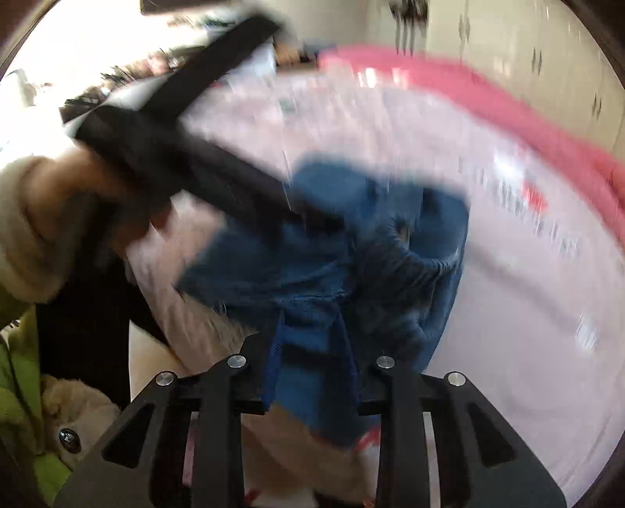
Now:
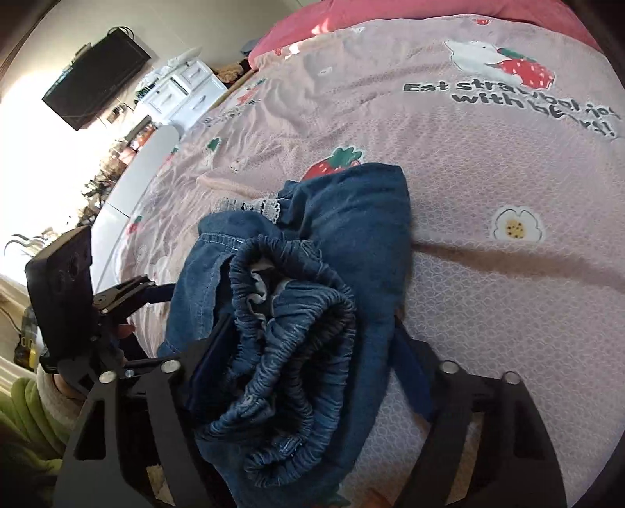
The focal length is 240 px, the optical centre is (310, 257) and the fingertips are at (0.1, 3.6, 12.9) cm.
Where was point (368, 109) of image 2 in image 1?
[433, 155]
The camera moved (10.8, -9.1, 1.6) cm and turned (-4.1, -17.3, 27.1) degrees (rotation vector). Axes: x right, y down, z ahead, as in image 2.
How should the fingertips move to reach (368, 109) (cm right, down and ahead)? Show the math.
Same point in image 1: (433, 155)
Lens distortion: too large to triangulate
Depth ≈ 21.2 cm
Right of the camera ≈ 6.0 cm
Down from the camera ≈ -15.6 cm
From the fingertips = (right, down, depth) - fingertips = (6.0, -15.6, 21.2) - (0.1, 3.6, 12.9) = (5.9, -19.2, 8.3) cm
Between the fingers? no
